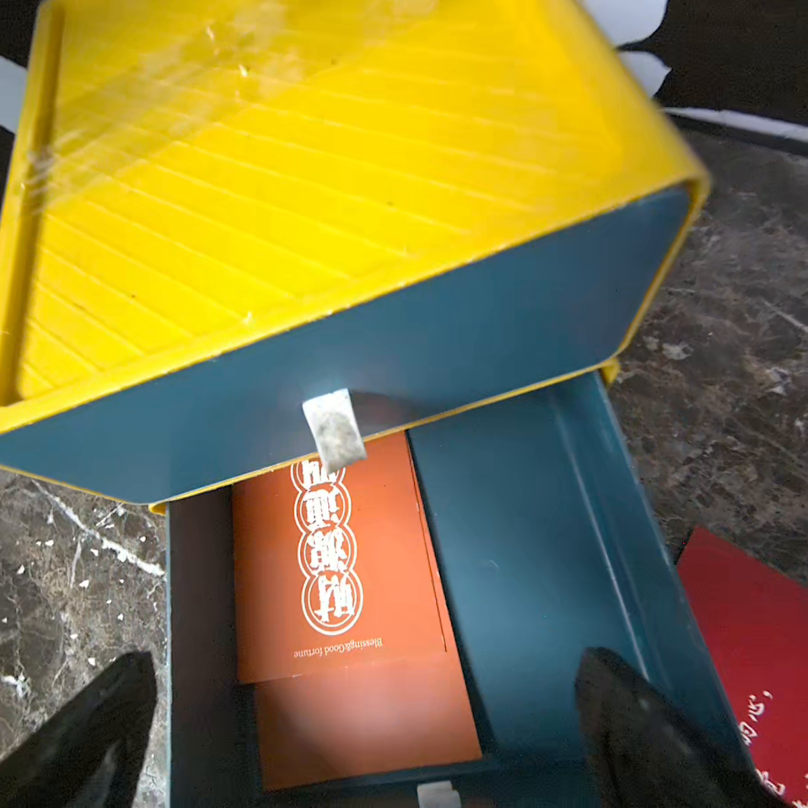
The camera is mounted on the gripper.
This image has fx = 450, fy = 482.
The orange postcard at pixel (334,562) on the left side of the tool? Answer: Yes
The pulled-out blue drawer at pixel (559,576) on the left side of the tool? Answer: No
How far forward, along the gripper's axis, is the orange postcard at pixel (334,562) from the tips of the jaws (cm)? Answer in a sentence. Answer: To be level with the orange postcard at pixel (334,562), the gripper must still advance 10.7 cm.
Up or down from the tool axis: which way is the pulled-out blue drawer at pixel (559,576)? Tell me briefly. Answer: It's down in the gripper's frame.
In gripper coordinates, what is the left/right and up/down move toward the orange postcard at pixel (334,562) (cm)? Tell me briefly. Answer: Go 1.2 cm left and 7.3 cm down.
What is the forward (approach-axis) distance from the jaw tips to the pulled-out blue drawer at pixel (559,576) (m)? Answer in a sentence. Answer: The remaining forward travel before the fingers are even with the pulled-out blue drawer at pixel (559,576) is 0.088 m.
